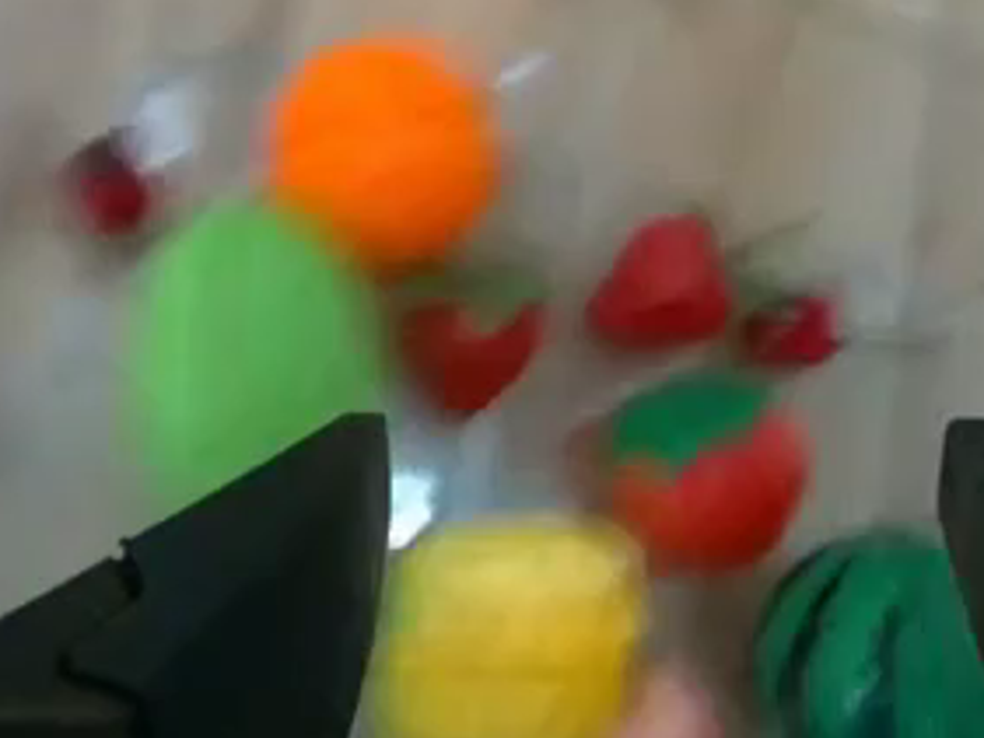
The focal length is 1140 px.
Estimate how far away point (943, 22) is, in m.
0.376
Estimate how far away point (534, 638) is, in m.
0.222
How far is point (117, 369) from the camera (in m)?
0.264
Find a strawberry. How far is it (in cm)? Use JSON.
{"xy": [663, 302], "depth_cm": 27.3}
